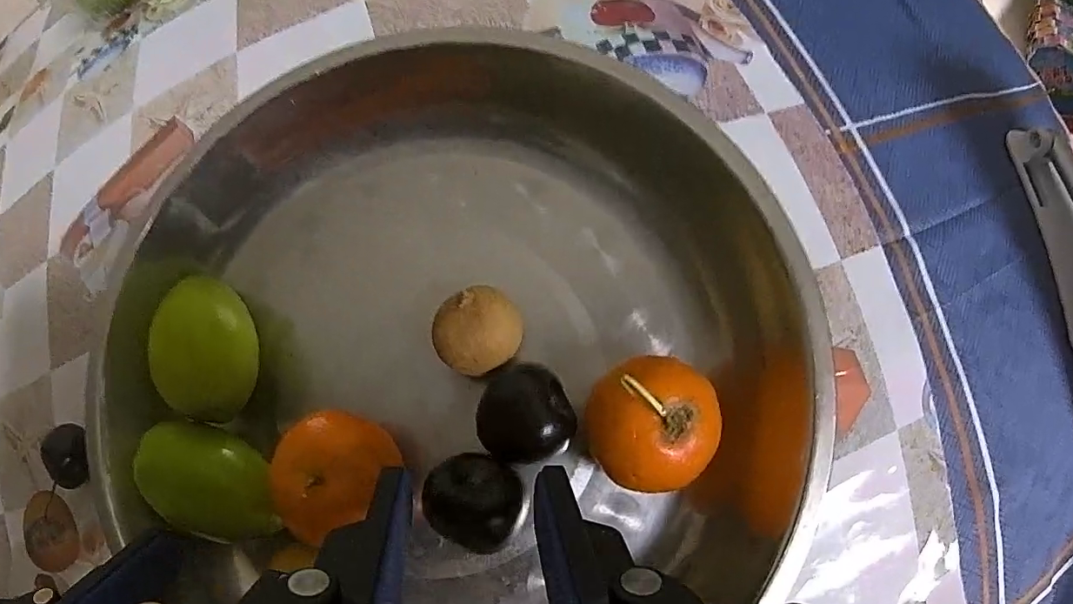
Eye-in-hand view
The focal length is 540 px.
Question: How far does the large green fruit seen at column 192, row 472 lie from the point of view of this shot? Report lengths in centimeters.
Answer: 14.6 centimeters

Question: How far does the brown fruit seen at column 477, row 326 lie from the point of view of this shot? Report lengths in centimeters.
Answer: 14.6 centimeters

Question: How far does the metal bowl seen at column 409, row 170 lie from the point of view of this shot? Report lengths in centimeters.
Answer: 18.2 centimeters

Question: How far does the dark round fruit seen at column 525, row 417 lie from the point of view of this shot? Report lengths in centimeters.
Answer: 14.0 centimeters

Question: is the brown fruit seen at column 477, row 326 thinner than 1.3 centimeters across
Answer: no

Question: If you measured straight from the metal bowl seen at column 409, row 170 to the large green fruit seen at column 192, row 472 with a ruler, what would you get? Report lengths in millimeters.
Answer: 125 millimeters

